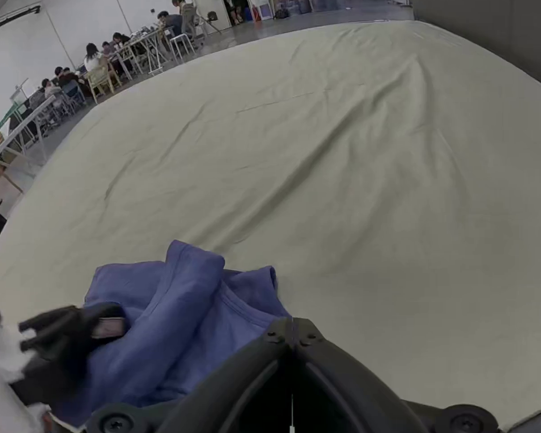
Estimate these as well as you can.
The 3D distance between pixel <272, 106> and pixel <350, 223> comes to 0.338 m.
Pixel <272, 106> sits 0.499 m from the camera.
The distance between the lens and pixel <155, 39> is 4.057 m.
